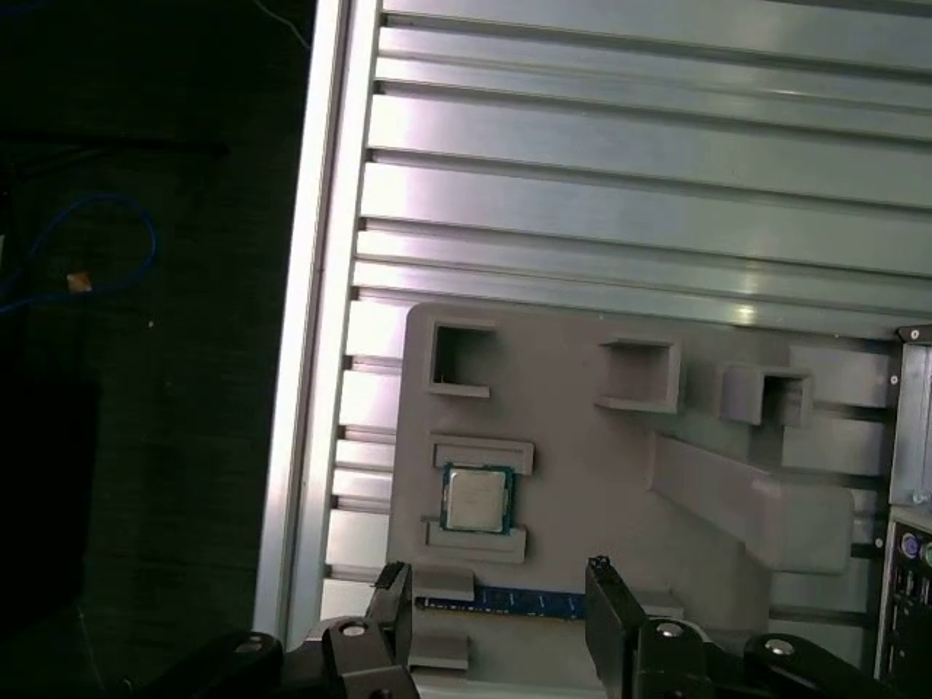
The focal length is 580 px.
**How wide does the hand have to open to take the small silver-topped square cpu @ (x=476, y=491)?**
Close to 3.8 centimeters.

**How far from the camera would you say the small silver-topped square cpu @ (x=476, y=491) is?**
About 30.9 centimeters from the camera.

